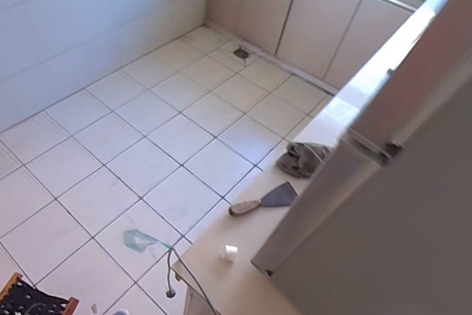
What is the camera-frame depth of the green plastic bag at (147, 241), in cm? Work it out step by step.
Opposite edges: (126, 230), (168, 250)
Physical size across the view ≈ 10.4 cm
Size in pixels = sqrt((168 - 126)^2 + (250 - 230)^2) = 47 px
Focal length ≈ 310 px
Distance from the camera = focal length * physical size / size in pixels = 310 * 10.4 / 47 = 68.6 cm
